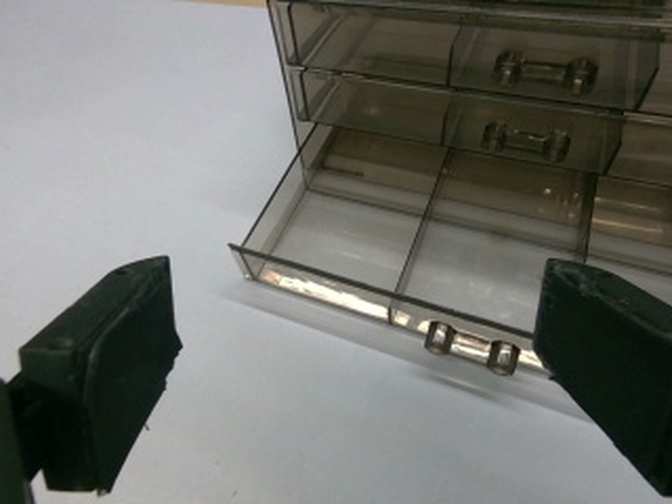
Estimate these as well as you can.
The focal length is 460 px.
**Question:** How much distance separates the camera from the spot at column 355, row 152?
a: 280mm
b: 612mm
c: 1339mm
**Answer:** a

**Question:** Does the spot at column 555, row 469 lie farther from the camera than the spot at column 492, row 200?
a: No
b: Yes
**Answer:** a

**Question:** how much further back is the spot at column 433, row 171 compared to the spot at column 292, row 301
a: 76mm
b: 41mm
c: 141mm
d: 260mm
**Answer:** b

